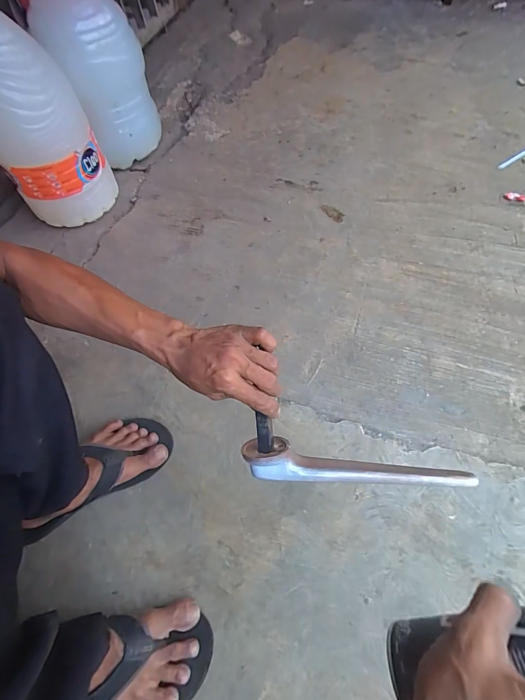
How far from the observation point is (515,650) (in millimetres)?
244

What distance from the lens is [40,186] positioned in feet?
2.38

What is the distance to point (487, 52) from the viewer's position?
3.601 feet

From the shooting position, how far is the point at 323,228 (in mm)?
819

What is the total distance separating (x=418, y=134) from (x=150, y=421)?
102.0 centimetres

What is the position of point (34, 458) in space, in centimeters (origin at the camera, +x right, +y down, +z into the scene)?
(-23.9, 11.1, 36.8)

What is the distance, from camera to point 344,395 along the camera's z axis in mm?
655

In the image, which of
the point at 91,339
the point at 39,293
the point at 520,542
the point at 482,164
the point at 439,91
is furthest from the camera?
the point at 439,91

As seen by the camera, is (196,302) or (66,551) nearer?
(66,551)

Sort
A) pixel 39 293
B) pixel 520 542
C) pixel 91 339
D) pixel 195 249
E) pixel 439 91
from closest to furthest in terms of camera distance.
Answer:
pixel 39 293 < pixel 520 542 < pixel 91 339 < pixel 195 249 < pixel 439 91

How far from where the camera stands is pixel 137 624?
484 mm

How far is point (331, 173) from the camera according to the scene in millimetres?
893

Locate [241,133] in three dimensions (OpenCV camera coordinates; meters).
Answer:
(-0.062, -0.634, 0.966)

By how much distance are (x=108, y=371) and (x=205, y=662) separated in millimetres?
474

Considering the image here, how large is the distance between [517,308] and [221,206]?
69.7cm

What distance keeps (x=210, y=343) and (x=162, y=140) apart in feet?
2.85

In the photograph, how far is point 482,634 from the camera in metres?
0.24

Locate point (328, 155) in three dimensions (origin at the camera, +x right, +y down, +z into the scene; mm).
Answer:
(181, -544, 930)

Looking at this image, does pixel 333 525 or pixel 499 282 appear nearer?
pixel 333 525

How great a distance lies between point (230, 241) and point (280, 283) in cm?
16.5

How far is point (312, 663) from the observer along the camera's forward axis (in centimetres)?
49.6

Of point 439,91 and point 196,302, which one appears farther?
point 439,91

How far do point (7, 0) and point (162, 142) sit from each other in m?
0.41
